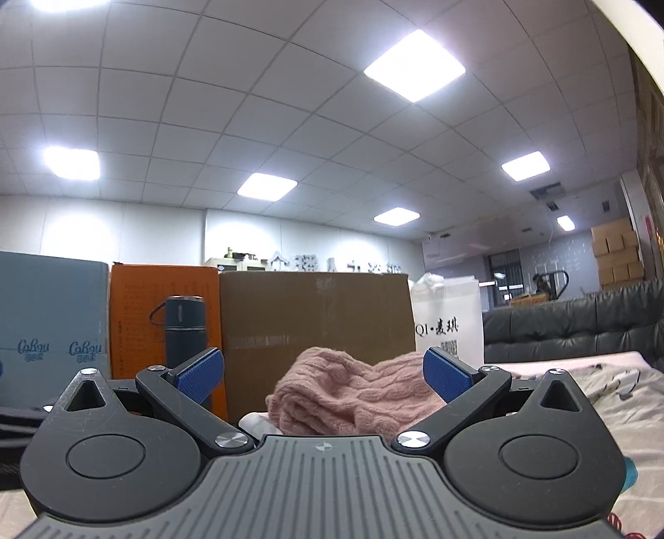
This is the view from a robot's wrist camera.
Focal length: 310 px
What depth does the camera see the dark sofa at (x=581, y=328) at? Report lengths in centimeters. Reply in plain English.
The dark sofa at (x=581, y=328) is at a depth of 112.4 cm.

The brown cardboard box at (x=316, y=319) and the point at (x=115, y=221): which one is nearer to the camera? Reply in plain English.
Out of the brown cardboard box at (x=316, y=319) and the point at (x=115, y=221), closest to the camera is the brown cardboard box at (x=316, y=319).

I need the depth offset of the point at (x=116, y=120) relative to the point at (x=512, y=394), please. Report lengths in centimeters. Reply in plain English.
The depth gap between the point at (x=512, y=394) and the farther point at (x=116, y=120) is 188.9 cm.

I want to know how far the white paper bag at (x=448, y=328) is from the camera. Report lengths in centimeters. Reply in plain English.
The camera sees the white paper bag at (x=448, y=328) at a depth of 73.1 cm.

